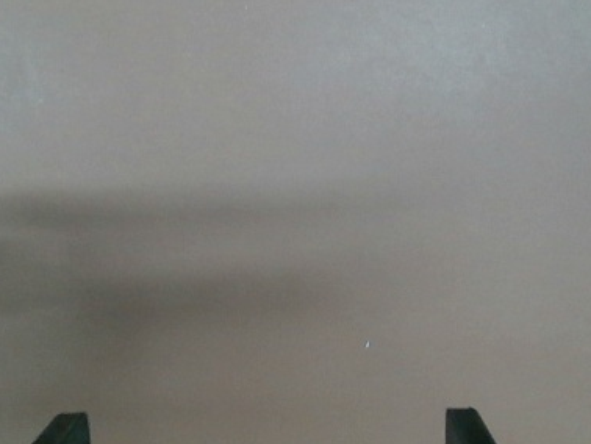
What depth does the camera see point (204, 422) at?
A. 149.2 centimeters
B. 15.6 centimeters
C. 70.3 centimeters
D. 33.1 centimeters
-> C.
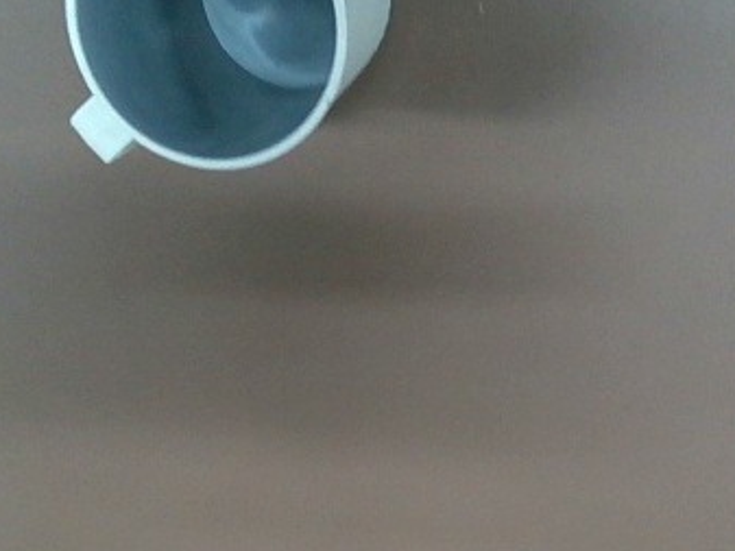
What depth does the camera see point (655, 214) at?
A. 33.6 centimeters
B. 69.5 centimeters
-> A.
